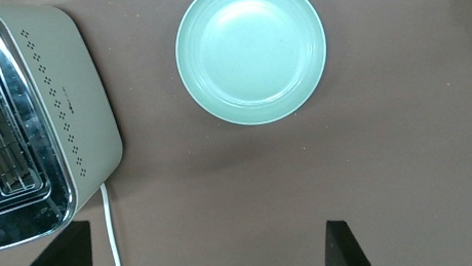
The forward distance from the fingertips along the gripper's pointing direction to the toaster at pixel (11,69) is 0.218 m.
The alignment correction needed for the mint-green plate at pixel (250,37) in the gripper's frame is 0.031 m right and 0.084 m up.
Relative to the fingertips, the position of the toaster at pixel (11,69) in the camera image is higher.
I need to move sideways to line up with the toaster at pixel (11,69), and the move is 0.203 m left.
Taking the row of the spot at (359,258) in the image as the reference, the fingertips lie above it.
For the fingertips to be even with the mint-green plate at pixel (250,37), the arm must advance 0.386 m.
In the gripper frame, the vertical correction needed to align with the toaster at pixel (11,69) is 0.052 m up.
